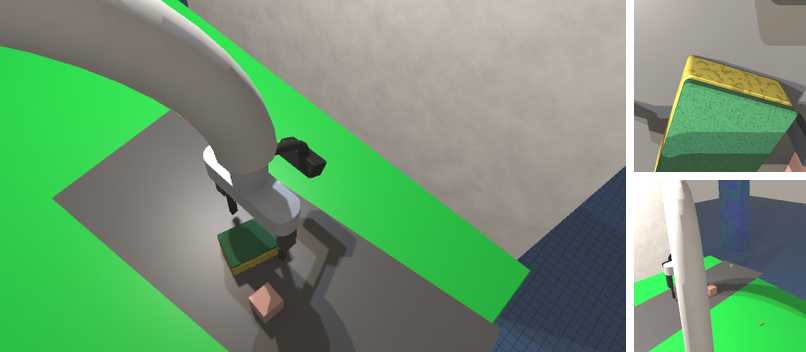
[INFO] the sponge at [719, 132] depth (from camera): 4.2 in
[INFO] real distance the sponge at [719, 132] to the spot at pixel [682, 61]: 1.8 in
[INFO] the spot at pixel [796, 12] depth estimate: 4.3 in
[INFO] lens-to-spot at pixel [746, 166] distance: 4.8 in
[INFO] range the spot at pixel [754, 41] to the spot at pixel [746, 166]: 2.8 in
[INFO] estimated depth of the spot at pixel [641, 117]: 5.4 in
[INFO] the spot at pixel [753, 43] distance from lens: 4.5 in
